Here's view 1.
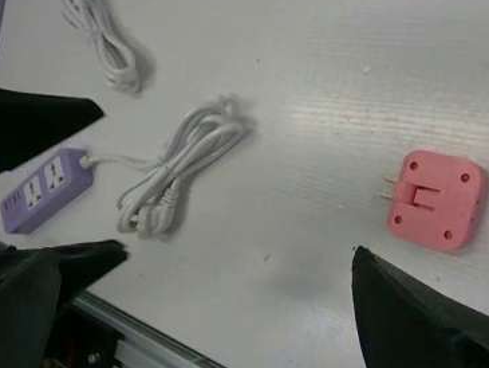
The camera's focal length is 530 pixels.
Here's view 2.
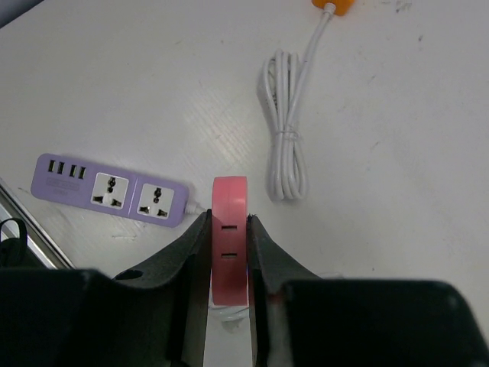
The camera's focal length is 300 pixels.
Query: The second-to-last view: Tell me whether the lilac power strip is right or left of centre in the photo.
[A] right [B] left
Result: [B]
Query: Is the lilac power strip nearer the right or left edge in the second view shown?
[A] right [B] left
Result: [B]
